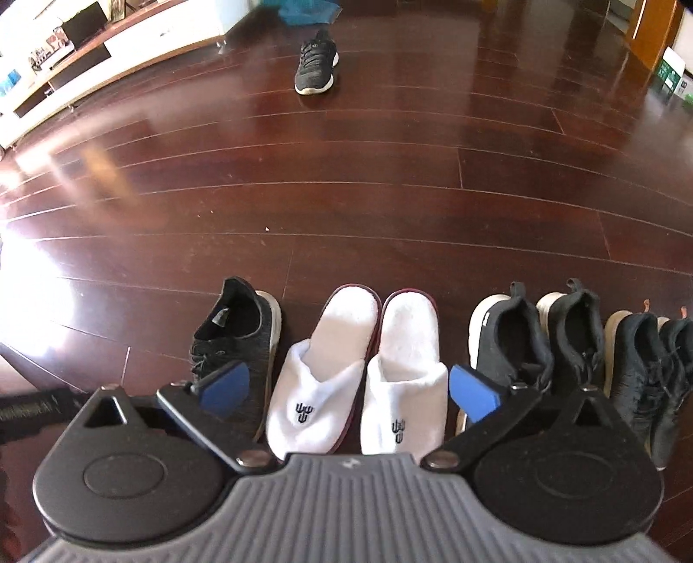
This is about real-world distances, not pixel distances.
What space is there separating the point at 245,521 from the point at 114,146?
1146 millimetres

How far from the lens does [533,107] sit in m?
0.62

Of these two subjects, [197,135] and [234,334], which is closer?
[234,334]

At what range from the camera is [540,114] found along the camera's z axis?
0.61 metres

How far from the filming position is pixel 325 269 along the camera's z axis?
20.28 inches

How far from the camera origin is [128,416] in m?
0.07

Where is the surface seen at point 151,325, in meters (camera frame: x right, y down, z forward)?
(-0.348, 0.049, 0.513)

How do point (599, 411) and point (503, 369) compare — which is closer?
point (599, 411)

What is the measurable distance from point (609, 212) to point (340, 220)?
56.1cm

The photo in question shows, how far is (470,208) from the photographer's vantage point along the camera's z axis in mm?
529

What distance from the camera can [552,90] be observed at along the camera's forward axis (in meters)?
0.65

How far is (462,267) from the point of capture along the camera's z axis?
49.1cm

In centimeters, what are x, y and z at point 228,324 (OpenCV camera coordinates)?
(-15.1, 3.5, 40.6)

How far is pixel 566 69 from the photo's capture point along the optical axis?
0.71 meters

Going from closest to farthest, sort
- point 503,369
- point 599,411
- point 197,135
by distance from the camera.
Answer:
point 599,411, point 503,369, point 197,135

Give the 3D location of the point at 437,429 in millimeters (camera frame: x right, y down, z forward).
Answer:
(112, 159, 360)

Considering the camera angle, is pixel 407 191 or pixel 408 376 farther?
pixel 407 191

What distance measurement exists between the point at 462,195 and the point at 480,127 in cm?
21.8

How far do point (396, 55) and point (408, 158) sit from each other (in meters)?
0.47

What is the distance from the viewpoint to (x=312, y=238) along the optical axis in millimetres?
540

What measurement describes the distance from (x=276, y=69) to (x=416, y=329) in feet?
2.81

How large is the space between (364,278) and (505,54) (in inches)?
36.71

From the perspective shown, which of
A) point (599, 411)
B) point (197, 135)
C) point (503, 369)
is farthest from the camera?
point (197, 135)
